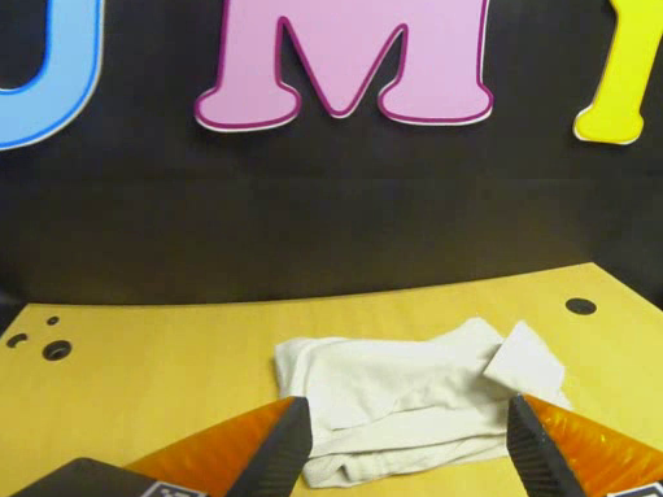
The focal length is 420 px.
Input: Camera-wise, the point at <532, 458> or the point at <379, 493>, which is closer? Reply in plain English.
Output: Between the point at <532, 458> and the point at <379, 493>, the one closer to the camera is the point at <532, 458>.
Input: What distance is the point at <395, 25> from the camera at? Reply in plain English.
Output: The image puts the point at <395, 25> at a depth of 398 mm.
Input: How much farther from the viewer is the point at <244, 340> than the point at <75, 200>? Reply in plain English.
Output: Seen from the camera, the point at <244, 340> lies further off than the point at <75, 200> by about 107 mm.
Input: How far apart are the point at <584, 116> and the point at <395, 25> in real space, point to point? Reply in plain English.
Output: The distance separating the point at <584, 116> and the point at <395, 25> is roughly 324 mm.
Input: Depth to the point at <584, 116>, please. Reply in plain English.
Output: The point at <584, 116> lies at roughly 494 mm from the camera.
